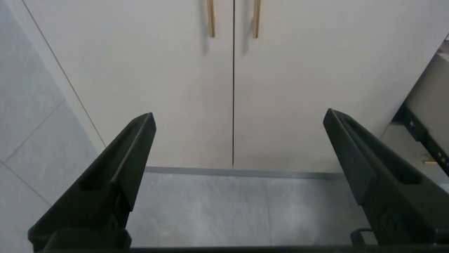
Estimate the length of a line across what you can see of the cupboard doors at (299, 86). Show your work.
Actual span ≈ 41.6 cm
Endpoints: (235, 86), (412, 86)
Apparent span = 412 - 235 = 177 px
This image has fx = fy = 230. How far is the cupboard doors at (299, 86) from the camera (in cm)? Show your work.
Depth = focal length * actual span / apparent span = 230 * 41.6 / 177 = 54.1 cm
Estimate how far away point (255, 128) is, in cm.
66.4
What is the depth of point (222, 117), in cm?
63.8
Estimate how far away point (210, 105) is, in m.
0.611
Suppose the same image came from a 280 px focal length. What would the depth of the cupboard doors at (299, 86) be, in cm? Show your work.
Depth = focal length * actual span / apparent span = 280 * 41.6 / 177 = 65.8 cm
